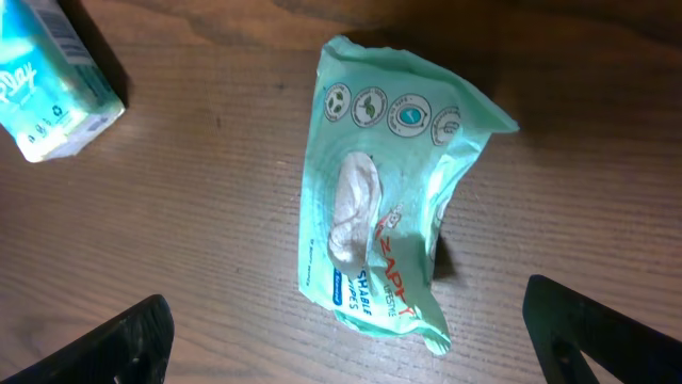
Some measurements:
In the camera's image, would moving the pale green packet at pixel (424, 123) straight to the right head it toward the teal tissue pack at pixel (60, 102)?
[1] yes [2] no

[2]

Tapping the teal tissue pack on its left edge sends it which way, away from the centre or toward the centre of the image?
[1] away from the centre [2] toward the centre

[2]

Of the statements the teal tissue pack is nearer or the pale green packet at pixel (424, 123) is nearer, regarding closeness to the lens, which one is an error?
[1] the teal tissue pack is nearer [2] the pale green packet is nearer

[1]

